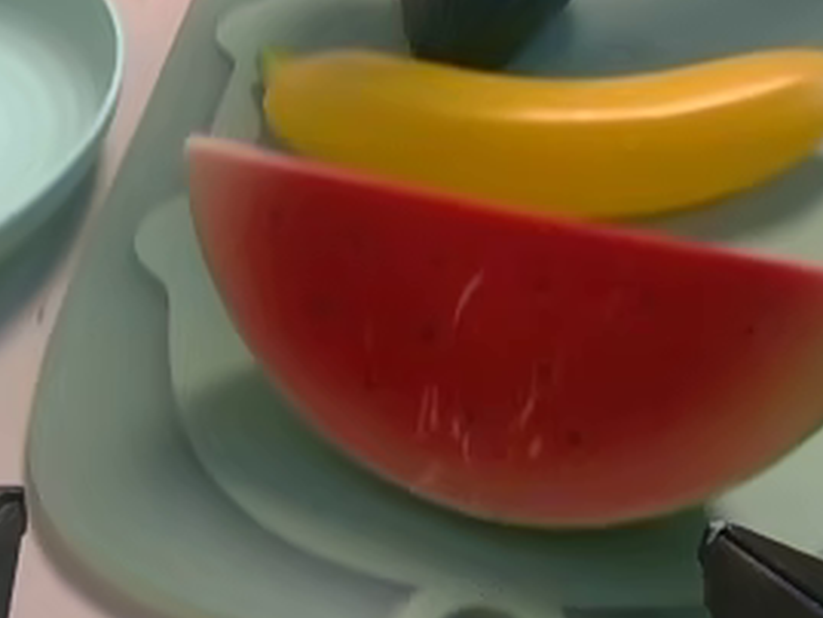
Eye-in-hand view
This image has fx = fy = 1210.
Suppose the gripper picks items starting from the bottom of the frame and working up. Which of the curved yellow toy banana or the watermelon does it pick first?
the watermelon
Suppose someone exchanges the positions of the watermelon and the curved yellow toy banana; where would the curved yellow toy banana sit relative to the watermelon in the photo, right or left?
left
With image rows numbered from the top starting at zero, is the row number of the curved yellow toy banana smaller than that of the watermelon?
yes
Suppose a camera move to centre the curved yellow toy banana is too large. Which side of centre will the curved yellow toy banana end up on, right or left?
left
